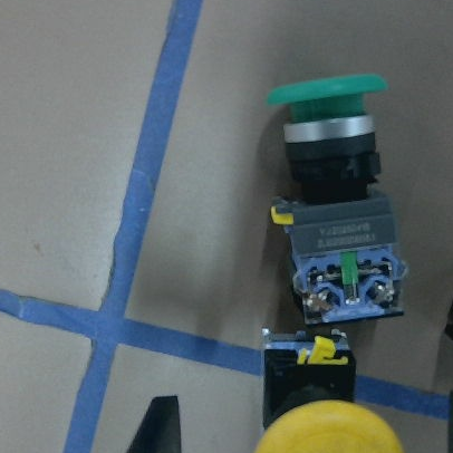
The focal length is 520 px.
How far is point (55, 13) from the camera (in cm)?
17.8
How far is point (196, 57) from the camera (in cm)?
18.2
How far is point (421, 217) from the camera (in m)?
0.194
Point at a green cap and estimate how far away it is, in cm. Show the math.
Location: (314, 100)
Endpoints: (325, 78), (330, 118)
Size in the image = √((330 - 325)² + (118 - 78)²) = 40 px
Actual size ≈ 1.2 cm
Depth = focal length × actual size / size in the image = 520 × 1.2 / 40 = 15.6 cm
